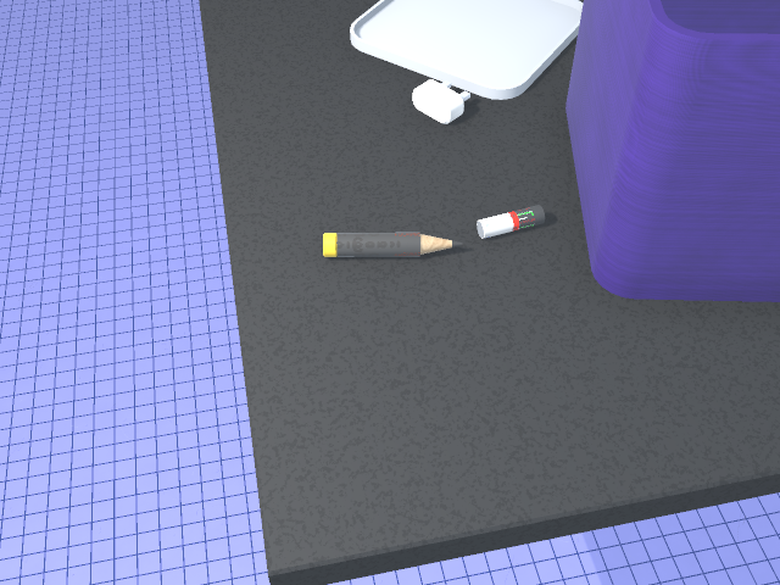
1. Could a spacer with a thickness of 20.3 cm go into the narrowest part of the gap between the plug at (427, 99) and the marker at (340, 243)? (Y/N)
N.
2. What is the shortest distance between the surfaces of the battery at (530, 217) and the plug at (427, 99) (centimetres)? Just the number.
12.2
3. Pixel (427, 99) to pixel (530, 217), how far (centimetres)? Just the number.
15.7
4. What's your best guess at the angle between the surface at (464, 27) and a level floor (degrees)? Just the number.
0
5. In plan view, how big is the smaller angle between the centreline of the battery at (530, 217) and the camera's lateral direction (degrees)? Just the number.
19
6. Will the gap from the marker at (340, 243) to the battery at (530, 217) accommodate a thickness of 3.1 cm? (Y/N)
N.
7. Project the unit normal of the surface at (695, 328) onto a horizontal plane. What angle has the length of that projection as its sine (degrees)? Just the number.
0
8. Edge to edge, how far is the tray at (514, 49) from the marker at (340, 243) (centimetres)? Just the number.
19.0
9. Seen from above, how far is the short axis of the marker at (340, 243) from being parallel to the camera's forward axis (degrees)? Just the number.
0
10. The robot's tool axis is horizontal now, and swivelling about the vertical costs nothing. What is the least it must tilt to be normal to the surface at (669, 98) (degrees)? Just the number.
0
